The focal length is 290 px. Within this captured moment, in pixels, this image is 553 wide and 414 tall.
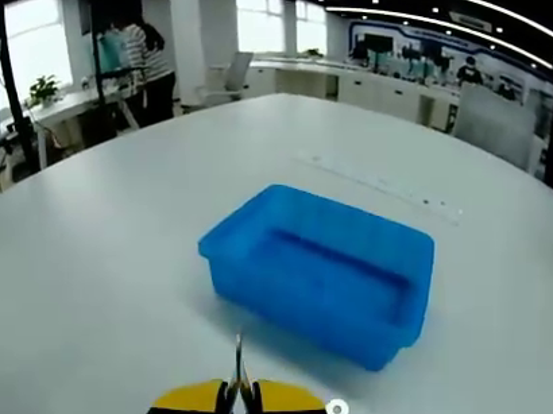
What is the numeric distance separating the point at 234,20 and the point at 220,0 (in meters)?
0.399

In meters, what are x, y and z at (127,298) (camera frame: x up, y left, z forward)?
(-0.079, 0.130, 0.216)

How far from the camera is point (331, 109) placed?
0.852m

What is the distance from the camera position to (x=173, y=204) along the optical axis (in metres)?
0.352

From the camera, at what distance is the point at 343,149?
1.787 feet

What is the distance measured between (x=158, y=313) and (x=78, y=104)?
1.946m

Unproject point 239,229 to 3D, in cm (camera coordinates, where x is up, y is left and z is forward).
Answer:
(-2.0, 3.3, 24.9)

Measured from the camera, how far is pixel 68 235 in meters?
0.289

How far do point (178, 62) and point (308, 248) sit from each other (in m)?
4.103

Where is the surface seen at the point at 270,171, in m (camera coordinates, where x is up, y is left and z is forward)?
(0.054, 0.009, 0.440)

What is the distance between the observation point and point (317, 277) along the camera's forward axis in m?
0.248

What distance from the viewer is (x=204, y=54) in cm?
335.9

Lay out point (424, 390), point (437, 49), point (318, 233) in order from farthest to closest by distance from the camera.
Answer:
1. point (437, 49)
2. point (318, 233)
3. point (424, 390)

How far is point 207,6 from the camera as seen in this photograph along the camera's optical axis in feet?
10.043

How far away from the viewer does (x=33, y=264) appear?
0.238m

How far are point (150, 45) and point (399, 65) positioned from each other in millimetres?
4317

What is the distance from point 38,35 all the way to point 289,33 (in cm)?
462.8

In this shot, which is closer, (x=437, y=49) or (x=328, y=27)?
(x=437, y=49)

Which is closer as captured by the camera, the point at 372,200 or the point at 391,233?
the point at 391,233

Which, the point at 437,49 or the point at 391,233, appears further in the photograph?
the point at 437,49

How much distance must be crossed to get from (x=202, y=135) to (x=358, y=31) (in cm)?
622.3

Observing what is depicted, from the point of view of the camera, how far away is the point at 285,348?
189 millimetres

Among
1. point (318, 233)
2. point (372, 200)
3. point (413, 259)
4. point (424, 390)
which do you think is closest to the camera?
point (424, 390)
